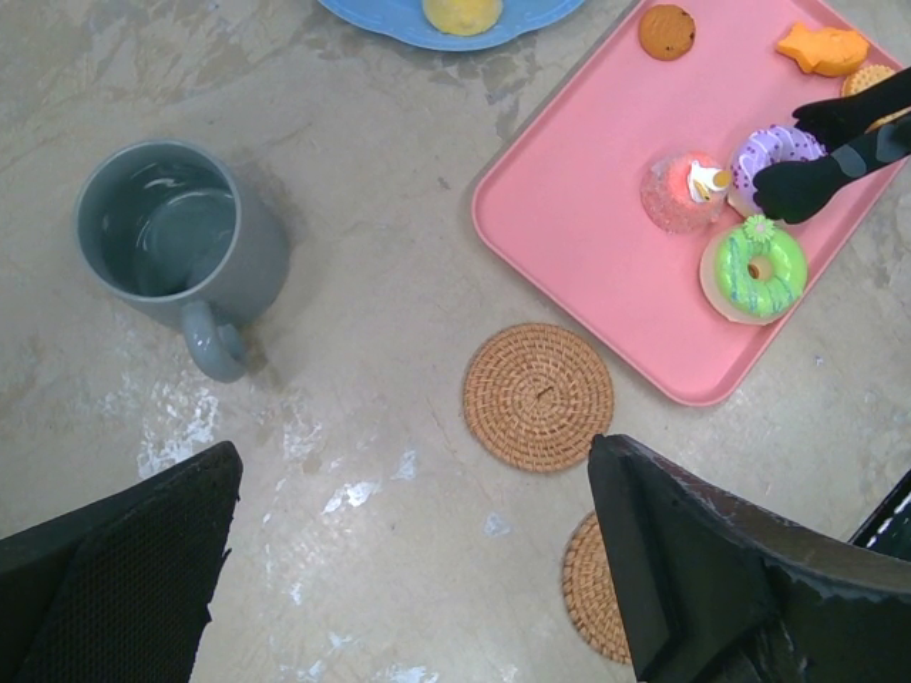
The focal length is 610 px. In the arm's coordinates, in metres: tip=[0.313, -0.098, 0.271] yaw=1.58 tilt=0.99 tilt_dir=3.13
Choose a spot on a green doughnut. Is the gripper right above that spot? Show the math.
Green doughnut: at (763, 298)
Going straight down, the gripper lands at: (427, 448)
Offset right in the image ≈ 0.217 m
Offset up in the image ≈ 0.097 m
Image right, in the arm's axes = (cos(yaw), sin(yaw)) = (cos(1.58), sin(1.58)) = (-0.009, 1.000)
Image up, in the arm's axes = (-sin(yaw), cos(yaw)) = (-1.000, -0.009)
Move = offset right × image right + offset up × image up = 0.217 × (-0.009, 1.000) + 0.097 × (-1.000, -0.009) = (-0.099, 0.216) m
Target = tip + move = (0.313, -0.098) + (-0.099, 0.216) = (0.214, 0.118) m
Length of the move = √((-0.099)² + 0.216²) = 0.238 m
Lined up (within 0.02 m)? 0.238 ≥ 0.02, so no
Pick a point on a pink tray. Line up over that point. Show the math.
Pink tray: at (641, 107)
Going straight down, the gripper lands at: (427, 448)
Offset right in the image ≈ 0.150 m
Offset up in the image ≈ 0.243 m
Image right, in the arm's axes = (cos(yaw), sin(yaw)) = (cos(1.58), sin(1.58)) = (-0.009, 1.000)
Image up, in the arm's axes = (-sin(yaw), cos(yaw)) = (-1.000, -0.009)
Move = offset right × image right + offset up × image up = 0.150 × (-0.009, 1.000) + 0.243 × (-1.000, -0.009) = (-0.244, 0.148) m
Target = tip + move = (0.313, -0.098) + (-0.244, 0.148) = (0.069, 0.050) m
Length of the move = √((-0.244)² + 0.148²) = 0.285 m
Already lined up (within 0.02 m)? 0.285 ≥ 0.02, so no
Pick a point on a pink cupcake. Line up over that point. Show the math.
Pink cupcake: at (683, 191)
Going straight down, the gripper lands at: (427, 448)
Offset right in the image ≈ 0.168 m
Offset up in the image ≈ 0.168 m
Image right, in the arm's axes = (cos(yaw), sin(yaw)) = (cos(1.58), sin(1.58)) = (-0.009, 1.000)
Image up, in the arm's axes = (-sin(yaw), cos(yaw)) = (-1.000, -0.009)
Move = offset right × image right + offset up × image up = 0.168 × (-0.009, 1.000) + 0.168 × (-1.000, -0.009) = (-0.170, 0.166) m
Target = tip + move = (0.313, -0.098) + (-0.170, 0.166) = (0.143, 0.068) m
Length of the move = √((-0.170)² + 0.166²) = 0.238 m
Already lined up (within 0.02 m)? 0.238 ≥ 0.02, so no
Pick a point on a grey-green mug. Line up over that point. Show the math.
Grey-green mug: at (181, 234)
Going straight down, the gripper lands at: (427, 448)
Offset right in the image ≈ -0.162 m
Offset up in the image ≈ 0.135 m
Image right, in the arm's axes = (cos(yaw), sin(yaw)) = (cos(1.58), sin(1.58)) = (-0.009, 1.000)
Image up, in the arm's axes = (-sin(yaw), cos(yaw)) = (-1.000, -0.009)
Move = offset right × image right + offset up × image up = -0.162 × (-0.009, 1.000) + 0.135 × (-1.000, -0.009) = (-0.134, -0.163) m
Target = tip + move = (0.313, -0.098) + (-0.134, -0.163) = (0.179, -0.261) m
Length of the move = √((-0.134)² + (-0.163)²) = 0.211 m
Already lined up (within 0.02 m)? 0.211 ≥ 0.02, so no
